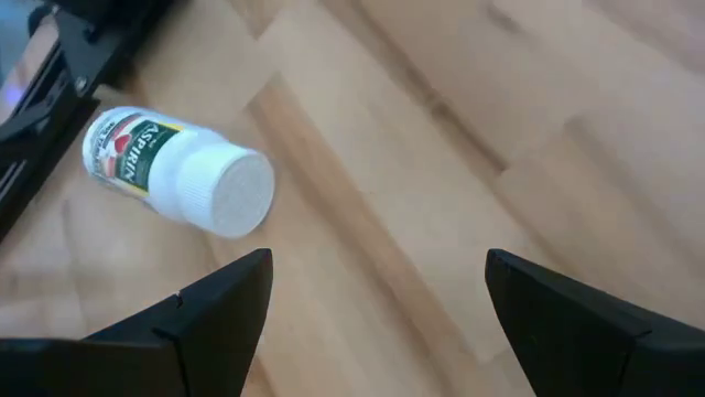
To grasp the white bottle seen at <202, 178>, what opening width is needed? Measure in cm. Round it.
That'd be about 5 centimetres.

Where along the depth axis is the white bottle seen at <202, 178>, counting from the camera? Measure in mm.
About 164 millimetres from the camera.

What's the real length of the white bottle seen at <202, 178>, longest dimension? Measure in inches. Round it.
Around 4 inches, longest side.

